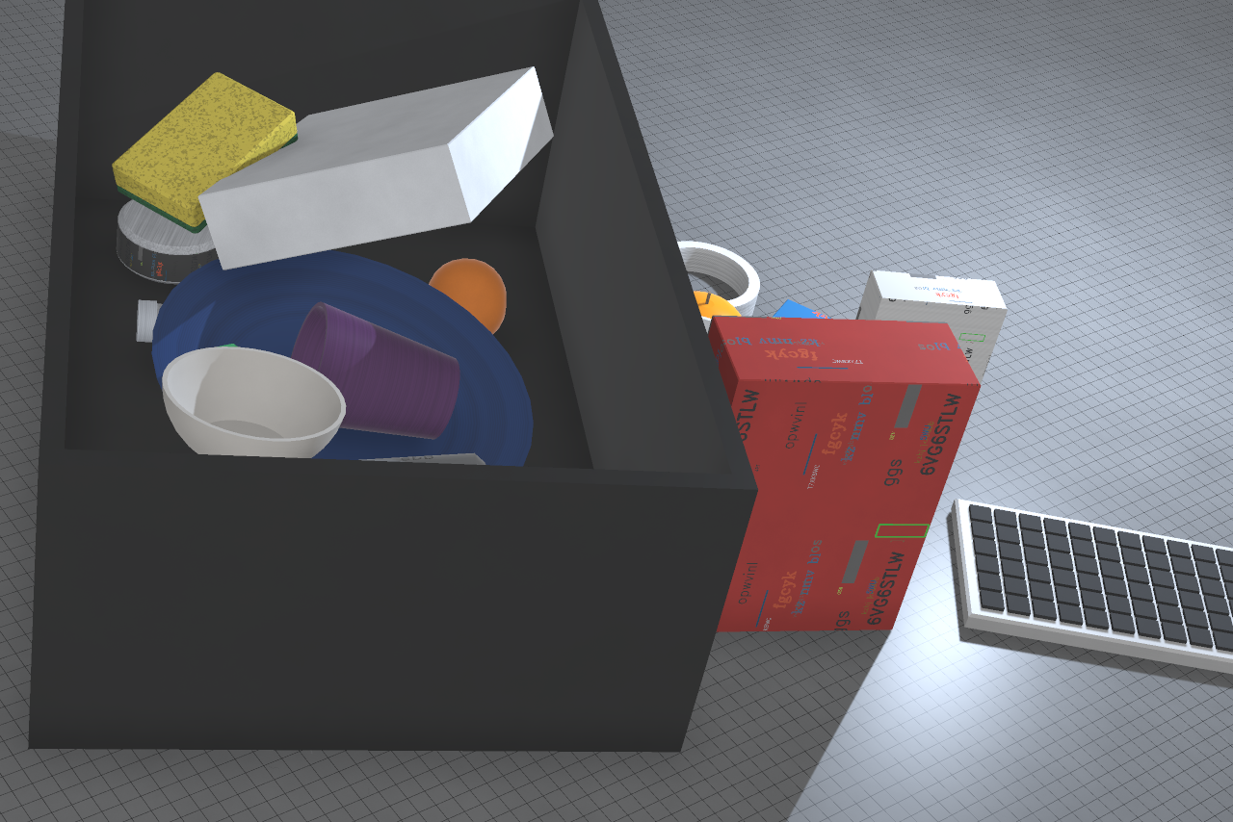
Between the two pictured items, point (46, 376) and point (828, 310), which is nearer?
point (46, 376)

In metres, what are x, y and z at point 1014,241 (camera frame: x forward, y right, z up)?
(1.966, 0.358, 0.153)

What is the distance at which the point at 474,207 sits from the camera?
1446 millimetres

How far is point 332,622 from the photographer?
1.27 m

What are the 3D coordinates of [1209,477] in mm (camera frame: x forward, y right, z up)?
(1733, 470, -53)

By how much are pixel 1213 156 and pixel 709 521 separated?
1.10m

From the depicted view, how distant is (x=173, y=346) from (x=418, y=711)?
30.5 cm

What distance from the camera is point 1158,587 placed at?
1583 millimetres

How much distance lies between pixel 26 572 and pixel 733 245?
71.2 cm

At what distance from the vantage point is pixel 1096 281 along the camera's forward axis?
1937mm

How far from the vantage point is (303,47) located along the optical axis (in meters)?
1.69

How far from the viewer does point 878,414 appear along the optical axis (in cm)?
138.5

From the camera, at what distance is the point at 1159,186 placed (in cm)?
209.8

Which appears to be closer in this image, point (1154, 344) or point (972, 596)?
point (972, 596)

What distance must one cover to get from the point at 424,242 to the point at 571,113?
0.17 m

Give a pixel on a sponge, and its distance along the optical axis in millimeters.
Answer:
[201, 148], 1527 millimeters

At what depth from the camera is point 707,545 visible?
1277 mm

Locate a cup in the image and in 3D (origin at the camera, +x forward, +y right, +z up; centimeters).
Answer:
(380, 373), at (141.7, -15.3, 2.4)

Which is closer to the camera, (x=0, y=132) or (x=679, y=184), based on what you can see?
(x=0, y=132)
